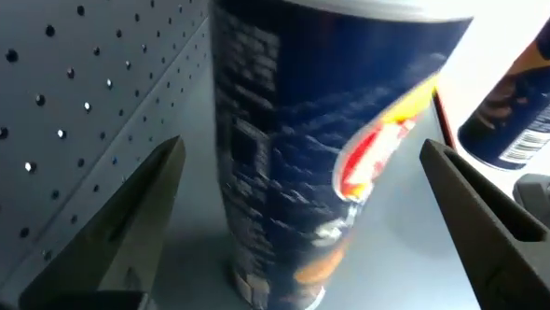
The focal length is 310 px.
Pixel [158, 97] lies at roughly 12 in from the camera.
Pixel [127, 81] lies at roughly 9 in from the camera.
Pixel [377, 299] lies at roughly 8 in from the camera.
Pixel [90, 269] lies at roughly 3 in from the camera.
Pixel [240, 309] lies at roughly 8 in from the camera.
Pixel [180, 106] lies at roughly 13 in from the camera.
